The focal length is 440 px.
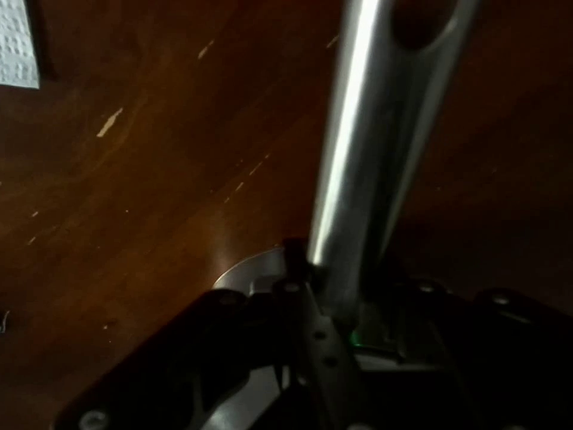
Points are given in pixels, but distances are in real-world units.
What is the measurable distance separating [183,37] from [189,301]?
161 mm

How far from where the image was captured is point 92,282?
0.264m

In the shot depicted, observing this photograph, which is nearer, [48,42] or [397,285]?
[397,285]

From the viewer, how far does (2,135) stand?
203 mm

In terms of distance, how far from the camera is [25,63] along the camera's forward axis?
0.599ft

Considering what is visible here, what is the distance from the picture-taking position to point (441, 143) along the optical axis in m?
0.213

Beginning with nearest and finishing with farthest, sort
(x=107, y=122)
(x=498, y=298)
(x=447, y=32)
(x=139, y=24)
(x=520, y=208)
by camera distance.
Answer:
1. (x=447, y=32)
2. (x=498, y=298)
3. (x=139, y=24)
4. (x=107, y=122)
5. (x=520, y=208)

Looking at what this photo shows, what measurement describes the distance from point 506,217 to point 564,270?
0.194ft

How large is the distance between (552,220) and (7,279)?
0.316 m

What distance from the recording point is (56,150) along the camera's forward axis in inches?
8.21

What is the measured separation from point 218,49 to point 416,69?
0.353ft

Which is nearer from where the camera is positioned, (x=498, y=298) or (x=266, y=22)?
(x=498, y=298)

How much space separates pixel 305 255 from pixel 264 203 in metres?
0.079

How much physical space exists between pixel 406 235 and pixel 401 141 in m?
0.137

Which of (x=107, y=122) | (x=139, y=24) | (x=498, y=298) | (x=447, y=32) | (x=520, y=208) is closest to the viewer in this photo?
(x=447, y=32)

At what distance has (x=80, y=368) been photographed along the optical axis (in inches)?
12.61

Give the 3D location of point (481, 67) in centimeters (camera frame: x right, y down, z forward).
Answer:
(8.3, -6.3, 19.3)

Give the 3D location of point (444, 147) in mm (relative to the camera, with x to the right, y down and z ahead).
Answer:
(75, -32, 215)

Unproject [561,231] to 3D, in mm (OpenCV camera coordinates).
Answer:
(148, 9, 247)

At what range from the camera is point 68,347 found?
0.997 feet

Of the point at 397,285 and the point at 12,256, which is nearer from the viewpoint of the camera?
the point at 397,285

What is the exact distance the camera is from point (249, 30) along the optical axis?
7.09 inches

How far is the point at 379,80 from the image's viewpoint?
105mm
